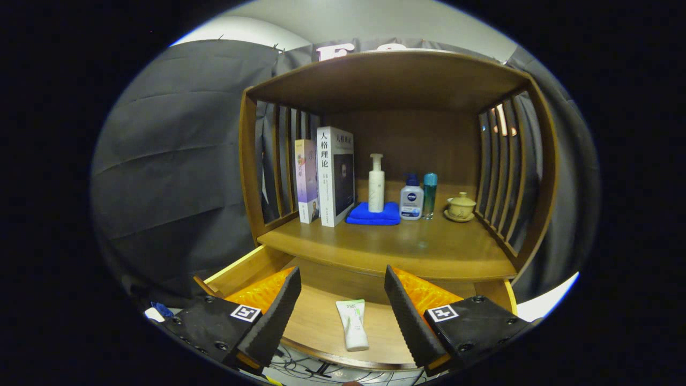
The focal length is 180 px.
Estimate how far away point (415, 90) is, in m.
0.307
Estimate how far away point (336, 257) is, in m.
0.291
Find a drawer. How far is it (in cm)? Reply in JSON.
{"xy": [332, 283], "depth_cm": 35.0}
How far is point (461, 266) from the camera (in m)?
0.226
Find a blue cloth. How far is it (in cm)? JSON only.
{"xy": [360, 216], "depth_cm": 43.8}
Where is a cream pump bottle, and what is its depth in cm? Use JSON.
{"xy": [377, 176], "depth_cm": 46.2}
